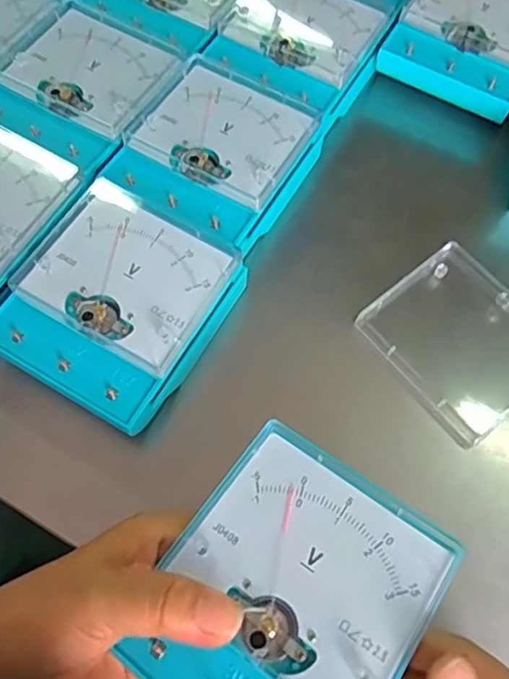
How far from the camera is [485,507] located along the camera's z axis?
31.0 centimetres

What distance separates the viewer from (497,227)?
0.376 m

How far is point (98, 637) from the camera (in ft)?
0.704

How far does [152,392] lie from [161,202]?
0.377 ft

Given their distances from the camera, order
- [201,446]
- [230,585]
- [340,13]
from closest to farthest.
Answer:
[230,585] < [201,446] < [340,13]

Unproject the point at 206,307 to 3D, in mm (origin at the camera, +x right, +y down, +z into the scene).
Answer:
(-26, -17, 309)

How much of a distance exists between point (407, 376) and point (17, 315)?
0.221 meters

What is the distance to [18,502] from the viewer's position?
34.0 cm

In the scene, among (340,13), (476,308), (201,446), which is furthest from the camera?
(340,13)

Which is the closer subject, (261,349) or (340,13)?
(261,349)

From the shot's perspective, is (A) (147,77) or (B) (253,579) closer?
(B) (253,579)

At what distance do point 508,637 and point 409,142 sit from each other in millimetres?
307

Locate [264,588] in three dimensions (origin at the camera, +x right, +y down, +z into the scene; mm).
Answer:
(4, 101, 235)

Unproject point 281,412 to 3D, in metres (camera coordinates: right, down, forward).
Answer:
(0.016, 0.042, 0.330)

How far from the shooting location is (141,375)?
297mm

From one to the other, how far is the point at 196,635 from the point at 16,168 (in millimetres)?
272

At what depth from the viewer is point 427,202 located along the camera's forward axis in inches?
14.94

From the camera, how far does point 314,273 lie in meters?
0.359

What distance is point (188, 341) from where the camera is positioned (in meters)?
0.306

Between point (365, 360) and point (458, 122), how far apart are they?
0.198 metres

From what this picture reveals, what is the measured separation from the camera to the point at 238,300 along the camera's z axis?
1.148 ft

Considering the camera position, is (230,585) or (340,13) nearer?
(230,585)

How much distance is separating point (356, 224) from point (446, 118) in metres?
0.118
